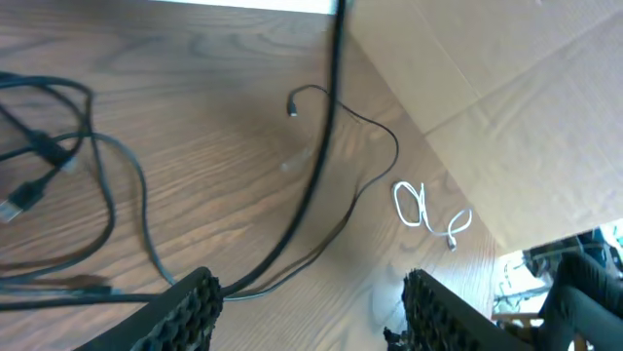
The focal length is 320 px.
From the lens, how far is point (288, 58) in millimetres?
628

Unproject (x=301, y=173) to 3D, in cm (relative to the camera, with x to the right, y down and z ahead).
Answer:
(-2.0, -0.4, 49.2)

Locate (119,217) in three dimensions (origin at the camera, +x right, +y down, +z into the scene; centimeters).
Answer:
(-18.5, 4.0, 29.8)

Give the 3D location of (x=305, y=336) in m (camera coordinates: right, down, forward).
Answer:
(-0.010, 0.186, 0.363)

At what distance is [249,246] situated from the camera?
373mm

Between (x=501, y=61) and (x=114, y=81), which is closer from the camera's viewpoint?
(x=114, y=81)

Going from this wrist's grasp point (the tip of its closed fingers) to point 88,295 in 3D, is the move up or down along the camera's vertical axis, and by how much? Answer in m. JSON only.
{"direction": "down", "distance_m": 0.064}

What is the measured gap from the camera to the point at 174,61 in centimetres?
43.4

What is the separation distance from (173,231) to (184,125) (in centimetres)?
14.0

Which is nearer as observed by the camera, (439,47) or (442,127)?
(439,47)

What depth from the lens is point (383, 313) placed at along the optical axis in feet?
1.513

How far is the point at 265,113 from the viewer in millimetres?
504

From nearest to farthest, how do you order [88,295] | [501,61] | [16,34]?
[88,295] → [16,34] → [501,61]

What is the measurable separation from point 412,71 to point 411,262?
0.521m

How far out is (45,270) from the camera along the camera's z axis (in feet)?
0.807

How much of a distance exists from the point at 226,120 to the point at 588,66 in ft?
2.420

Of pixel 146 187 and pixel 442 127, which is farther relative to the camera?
pixel 442 127

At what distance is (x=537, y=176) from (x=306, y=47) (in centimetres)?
64.0

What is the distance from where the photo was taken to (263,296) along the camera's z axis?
0.353m

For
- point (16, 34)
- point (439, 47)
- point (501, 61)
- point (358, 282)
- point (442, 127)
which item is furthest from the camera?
point (442, 127)

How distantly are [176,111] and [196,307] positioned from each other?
1.207 ft

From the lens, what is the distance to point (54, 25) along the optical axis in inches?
13.67

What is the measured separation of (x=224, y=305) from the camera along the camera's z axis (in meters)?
0.322

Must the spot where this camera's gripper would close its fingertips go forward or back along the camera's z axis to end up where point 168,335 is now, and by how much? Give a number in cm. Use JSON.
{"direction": "back", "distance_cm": 3.1}

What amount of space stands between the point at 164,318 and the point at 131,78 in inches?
15.60

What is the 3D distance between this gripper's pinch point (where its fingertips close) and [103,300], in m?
0.250

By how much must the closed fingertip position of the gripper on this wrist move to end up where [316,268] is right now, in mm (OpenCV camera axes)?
(5, 90, 327)
